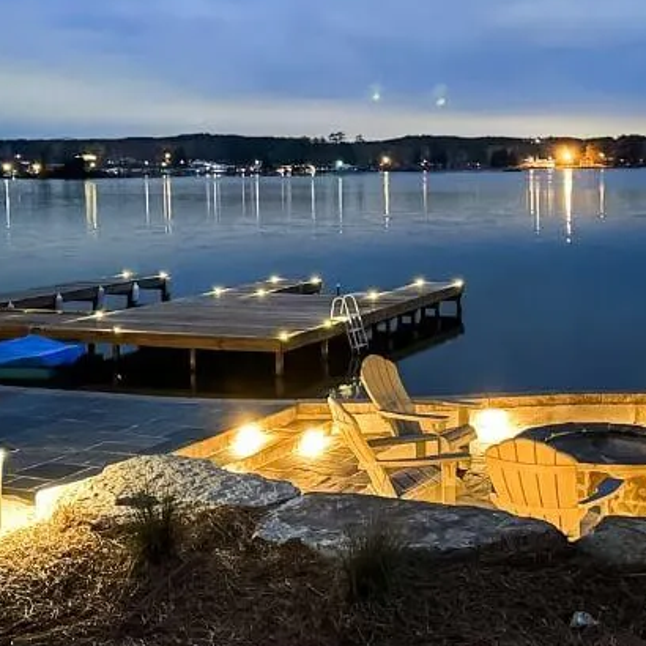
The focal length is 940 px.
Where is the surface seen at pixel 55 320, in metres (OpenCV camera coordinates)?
(-4.97, -0.06, 17.64)

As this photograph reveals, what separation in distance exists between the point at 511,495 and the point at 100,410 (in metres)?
4.66

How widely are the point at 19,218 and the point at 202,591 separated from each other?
69937 mm

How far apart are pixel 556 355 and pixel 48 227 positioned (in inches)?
1761

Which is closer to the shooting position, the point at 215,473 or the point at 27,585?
the point at 27,585

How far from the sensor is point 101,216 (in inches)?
2799

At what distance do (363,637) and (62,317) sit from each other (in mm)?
15544

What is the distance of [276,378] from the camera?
672 inches

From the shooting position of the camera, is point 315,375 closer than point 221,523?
No

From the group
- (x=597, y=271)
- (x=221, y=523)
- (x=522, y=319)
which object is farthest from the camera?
(x=597, y=271)

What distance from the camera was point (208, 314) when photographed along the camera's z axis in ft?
60.0

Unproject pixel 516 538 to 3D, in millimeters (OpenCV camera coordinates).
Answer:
(833, 922, 4102)

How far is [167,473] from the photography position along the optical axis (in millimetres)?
4980

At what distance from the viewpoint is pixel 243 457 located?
25.9 feet

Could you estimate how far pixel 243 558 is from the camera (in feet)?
13.3

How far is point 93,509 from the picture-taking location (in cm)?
461

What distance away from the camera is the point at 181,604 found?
370cm

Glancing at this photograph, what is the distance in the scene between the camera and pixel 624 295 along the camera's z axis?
3084cm

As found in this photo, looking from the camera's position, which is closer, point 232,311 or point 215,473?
point 215,473

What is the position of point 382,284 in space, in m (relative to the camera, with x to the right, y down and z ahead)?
(2.12, -1.39, 33.51)

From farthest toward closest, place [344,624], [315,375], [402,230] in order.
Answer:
[402,230] → [315,375] → [344,624]

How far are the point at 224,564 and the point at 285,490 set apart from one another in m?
0.87

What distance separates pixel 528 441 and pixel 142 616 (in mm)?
2737
